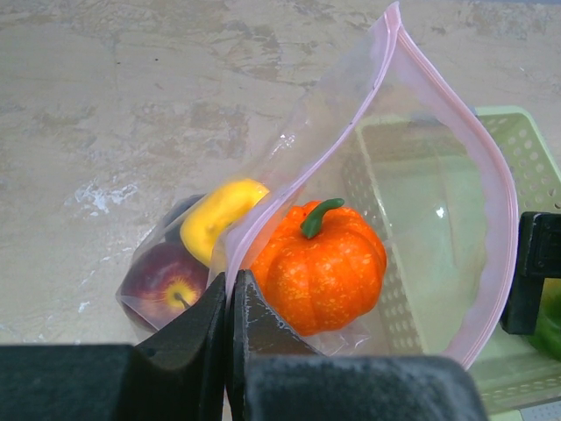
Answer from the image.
### In three-dimensional space, how far apart are the yellow pepper at (x=216, y=215) and the pink zipper at (x=506, y=184)? [meters] A rough figure will do. Leave out the unit.
0.16

### Guess how far the yellow pepper at (x=216, y=215) is from the lens. [meters] A rough figure will do. Leave out the unit.
0.24

### Report the depth value at the pink zipper at (x=506, y=184). [meters] A rough figure will do. Leave out the unit.
0.16

### Check whether the orange pumpkin at (x=323, y=264) lies at a greater depth than the dark red peach at (x=163, y=280). Answer yes or no.
no

### is the point at (x=161, y=34) further away than 0.3 metres from cam
Answer yes or no.
yes

### the depth at the point at (x=529, y=149)? [meters] A rough figure will do. Leave out the unit.
0.43

### Would the point at (x=468, y=62) be farther from the viewpoint than the point at (x=479, y=332)? Answer yes or no.
yes

